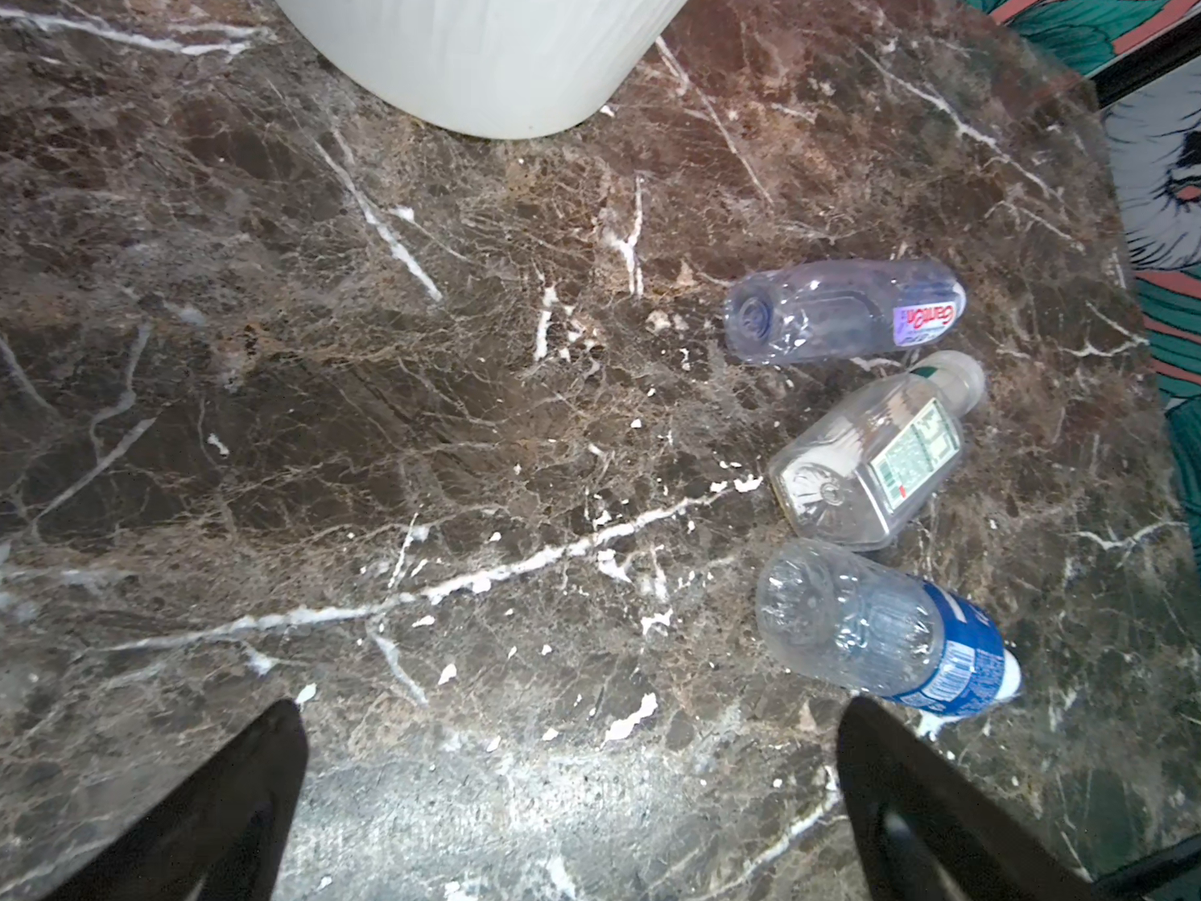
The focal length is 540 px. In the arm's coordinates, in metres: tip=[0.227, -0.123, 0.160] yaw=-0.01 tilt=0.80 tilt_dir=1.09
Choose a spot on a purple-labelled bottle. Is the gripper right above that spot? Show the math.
Purple-labelled bottle: pixel (831, 307)
Spot straight below the gripper: (410, 628)
Gap right in the image ≈ 0.206 m
Gap up in the image ≈ 0.147 m
Image right, in the arm's axes = (cos(yaw), sin(yaw)) = (cos(-0.01), sin(-0.01)) = (1.000, -0.010)
Image up, in the arm's axes = (-sin(yaw), cos(yaw)) = (0.010, 1.000)
Move = gap right × image right + gap up × image up = 0.206 × (1.000, -0.010) + 0.147 × (0.010, 1.000) = (0.207, 0.145) m
Target = tip + move = (0.227, -0.123) + (0.207, 0.145) = (0.434, 0.022) m
Length of the move = √(0.207² + 0.145²) = 0.253 m
Lined up (within 0.02 m)? 0.253 ≥ 0.02, so no
